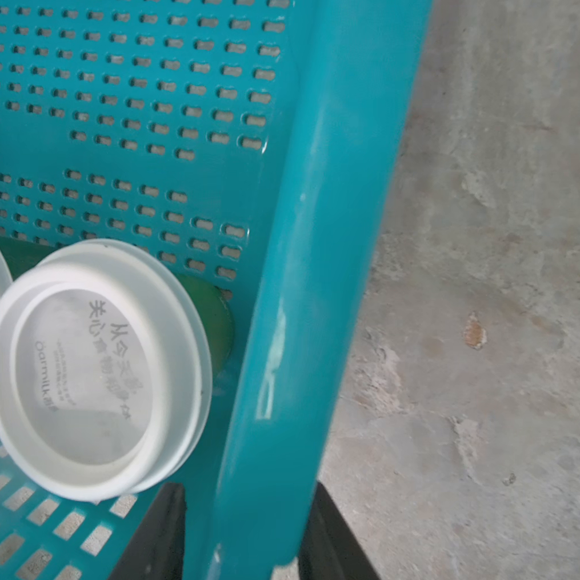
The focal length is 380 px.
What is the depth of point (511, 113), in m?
0.143
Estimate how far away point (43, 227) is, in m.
0.220
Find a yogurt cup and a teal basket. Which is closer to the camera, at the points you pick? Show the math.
Yogurt cup: at (107, 346), depth: about 12.1 cm
Teal basket: at (141, 81), depth: about 19.5 cm
Compare the depths: 12.1 < 19.5
Answer: yogurt cup
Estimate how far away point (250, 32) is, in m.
0.173
